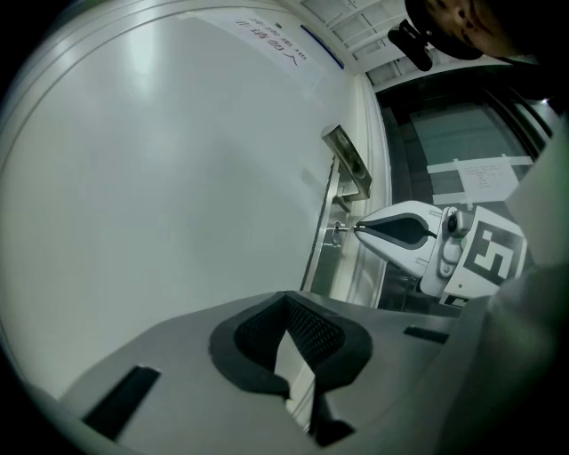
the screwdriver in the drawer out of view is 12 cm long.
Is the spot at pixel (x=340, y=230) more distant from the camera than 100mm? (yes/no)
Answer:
Yes.
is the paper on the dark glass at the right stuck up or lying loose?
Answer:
it's stuck up on the glass.
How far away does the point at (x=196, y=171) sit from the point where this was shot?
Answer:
About 106mm.
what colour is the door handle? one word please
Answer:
silver
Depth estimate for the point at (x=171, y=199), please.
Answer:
About 95mm.
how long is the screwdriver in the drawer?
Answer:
the screwdriver is 12 cm long.
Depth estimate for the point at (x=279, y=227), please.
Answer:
About 163mm.
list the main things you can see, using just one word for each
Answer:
door, handle, grippers, paper
